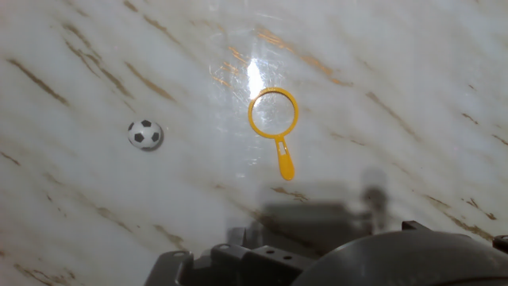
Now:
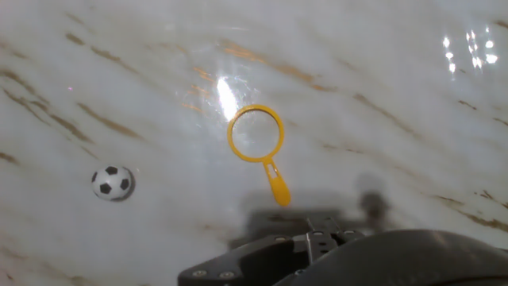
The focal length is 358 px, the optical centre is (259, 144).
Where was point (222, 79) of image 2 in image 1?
[252, 60]
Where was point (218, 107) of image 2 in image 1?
[244, 85]
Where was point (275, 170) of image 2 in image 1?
[284, 148]
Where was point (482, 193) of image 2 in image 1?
[468, 200]
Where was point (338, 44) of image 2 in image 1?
[361, 44]
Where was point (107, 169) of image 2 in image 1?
[142, 122]
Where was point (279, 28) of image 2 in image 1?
[310, 22]
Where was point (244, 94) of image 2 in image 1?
[268, 77]
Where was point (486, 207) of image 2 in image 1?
[470, 214]
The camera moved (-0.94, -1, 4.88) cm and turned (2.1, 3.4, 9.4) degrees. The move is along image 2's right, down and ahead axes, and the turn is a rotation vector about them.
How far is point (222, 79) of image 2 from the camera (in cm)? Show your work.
In image 1: (252, 60)
Lens distortion: small
Corrected for the turn = (252, 60) rotated by (-2.1, -3.4, -9.4) degrees = (218, 77)
Shift in x = 218 - 222 = -4 px, too small to triangulate
Depth ≈ 37.8 cm
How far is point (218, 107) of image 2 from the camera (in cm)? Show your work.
In image 1: (244, 85)
Lens distortion: small
Corrected for the turn = (244, 85) rotated by (-2.1, -3.4, -9.4) degrees = (214, 103)
Shift in x = 214 - 218 = -4 px, too small to triangulate
Depth ≈ 37.7 cm
